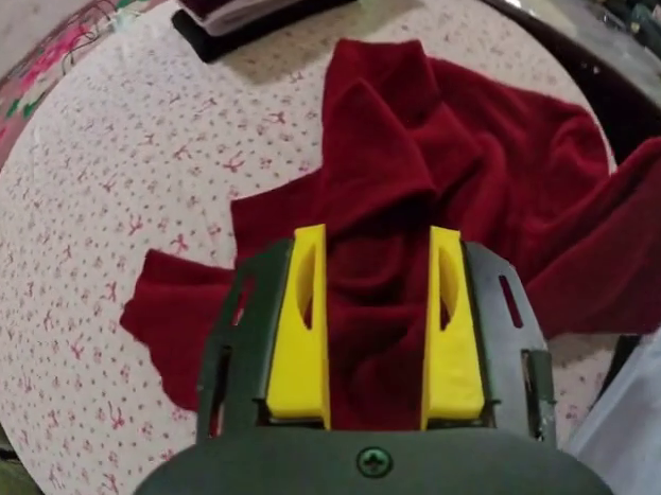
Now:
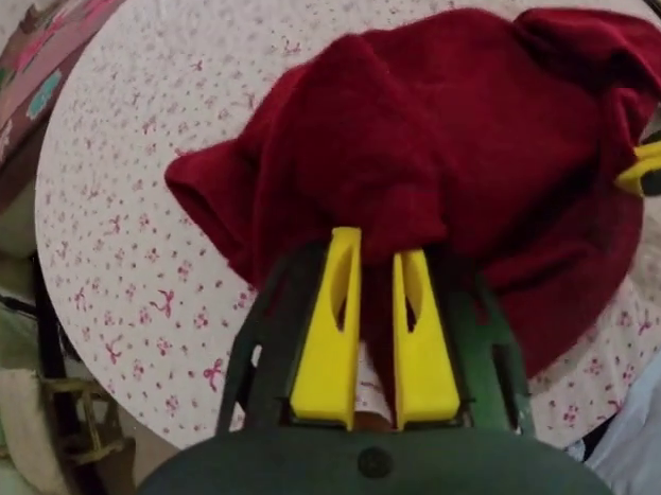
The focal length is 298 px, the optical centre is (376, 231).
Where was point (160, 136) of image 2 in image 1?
[57, 332]
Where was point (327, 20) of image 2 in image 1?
[161, 175]
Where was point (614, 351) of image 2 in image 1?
hidden
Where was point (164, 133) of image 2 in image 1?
[59, 328]
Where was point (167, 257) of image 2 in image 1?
[97, 447]
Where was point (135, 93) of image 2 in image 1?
[28, 280]
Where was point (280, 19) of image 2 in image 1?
[123, 181]
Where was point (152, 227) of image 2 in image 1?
[78, 421]
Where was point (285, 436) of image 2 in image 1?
on the gripper
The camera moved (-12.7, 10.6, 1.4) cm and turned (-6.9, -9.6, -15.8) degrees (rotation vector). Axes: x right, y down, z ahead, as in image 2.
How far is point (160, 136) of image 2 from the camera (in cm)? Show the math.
Same point in image 1: (57, 332)
Lens distortion: too large to triangulate
Depth ≈ 30.7 cm
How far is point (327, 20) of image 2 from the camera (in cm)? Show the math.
Same point in image 1: (161, 175)
Lens distortion: too large to triangulate
Depth ≈ 35.2 cm
